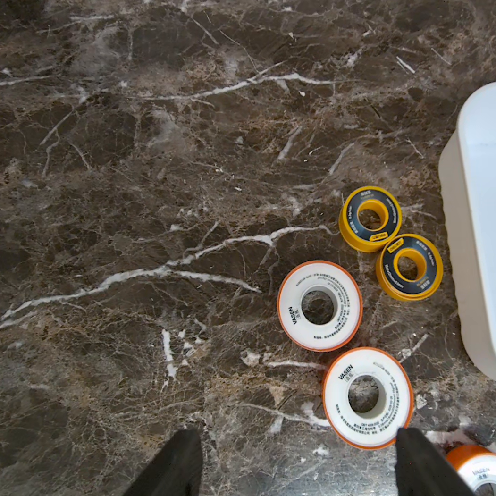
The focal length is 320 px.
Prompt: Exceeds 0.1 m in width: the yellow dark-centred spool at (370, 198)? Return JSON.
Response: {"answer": false}

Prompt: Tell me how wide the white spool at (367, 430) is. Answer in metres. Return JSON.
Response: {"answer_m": 0.071}

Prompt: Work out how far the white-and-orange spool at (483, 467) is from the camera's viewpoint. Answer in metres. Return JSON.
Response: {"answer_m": 0.242}

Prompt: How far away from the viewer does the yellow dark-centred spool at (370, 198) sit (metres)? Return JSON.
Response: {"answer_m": 0.295}

